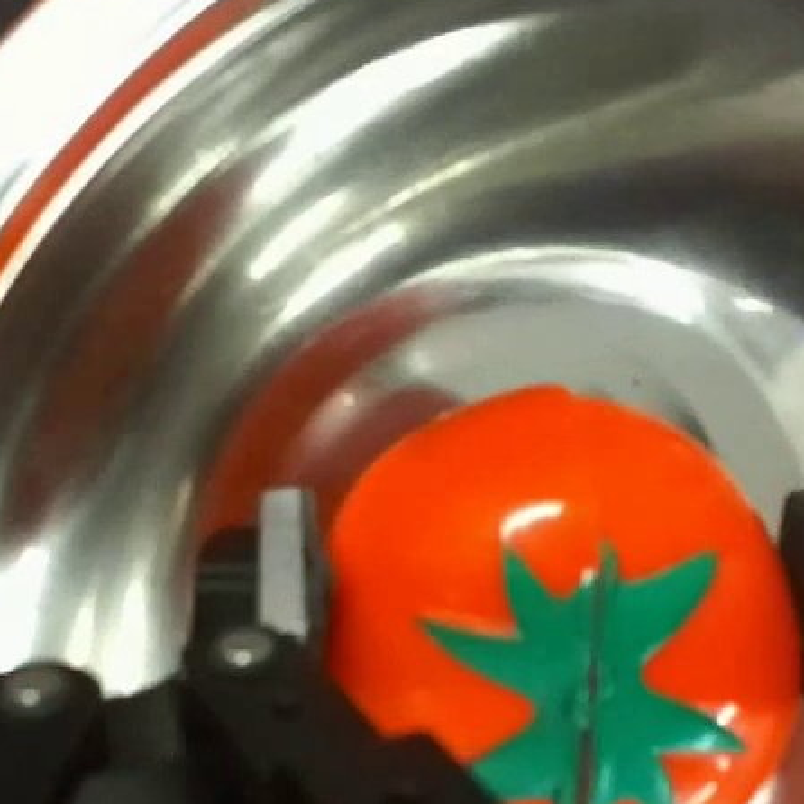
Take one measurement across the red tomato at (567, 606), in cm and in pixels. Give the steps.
True size ≈ 5.7 cm
Endpoints: (372, 465), (780, 761)
Size in the image = sqrt((780 - 372)^2 + (761 - 465)^2) = 504 px
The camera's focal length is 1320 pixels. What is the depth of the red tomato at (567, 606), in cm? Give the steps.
Depth = focal length * true size / size in the image = 1320 * 5.7 / 504 = 14.9 cm
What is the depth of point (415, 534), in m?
0.150
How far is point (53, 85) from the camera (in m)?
0.132
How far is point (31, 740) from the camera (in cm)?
11.0
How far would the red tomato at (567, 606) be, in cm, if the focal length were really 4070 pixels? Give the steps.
Depth = focal length * true size / size in the image = 4070 * 5.7 / 504 = 46.0 cm
